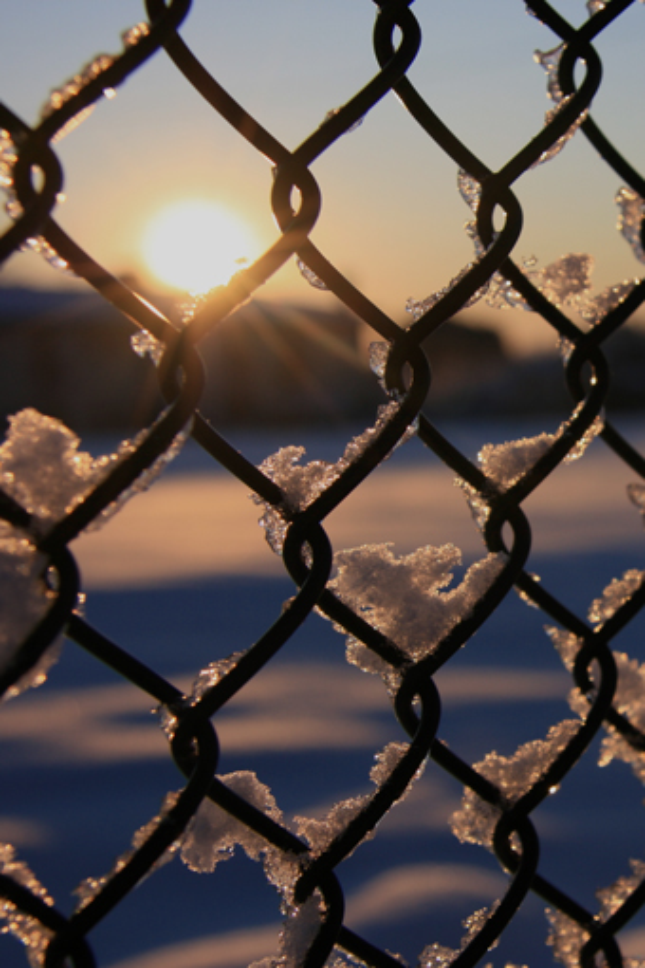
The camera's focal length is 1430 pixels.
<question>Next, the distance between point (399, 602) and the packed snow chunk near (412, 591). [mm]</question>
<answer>Close to 6 mm.</answer>
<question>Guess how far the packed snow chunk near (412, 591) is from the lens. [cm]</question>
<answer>I'd say 36.5 cm.</answer>
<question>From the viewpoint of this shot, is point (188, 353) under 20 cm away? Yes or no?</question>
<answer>No.</answer>
